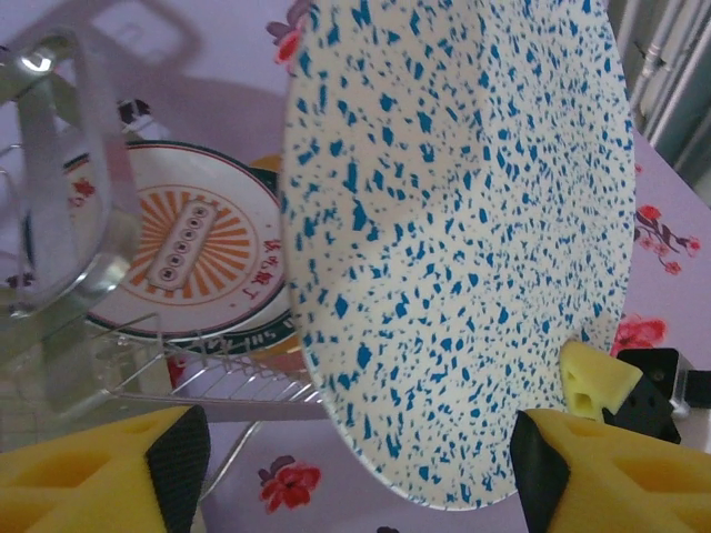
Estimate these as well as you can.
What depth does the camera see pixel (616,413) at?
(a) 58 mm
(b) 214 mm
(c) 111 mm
b
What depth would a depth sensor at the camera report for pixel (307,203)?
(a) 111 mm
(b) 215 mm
a
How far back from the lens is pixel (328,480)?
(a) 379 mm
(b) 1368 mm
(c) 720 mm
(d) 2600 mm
c
